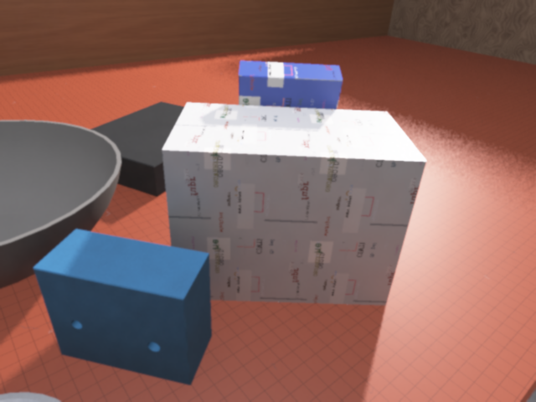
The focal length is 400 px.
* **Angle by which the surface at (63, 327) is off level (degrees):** 90
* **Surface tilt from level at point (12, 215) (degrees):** 3
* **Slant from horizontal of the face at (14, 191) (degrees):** 35
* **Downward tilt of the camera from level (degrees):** 31
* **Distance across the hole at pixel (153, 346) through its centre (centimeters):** 0.7
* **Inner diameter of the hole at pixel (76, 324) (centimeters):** 0.6
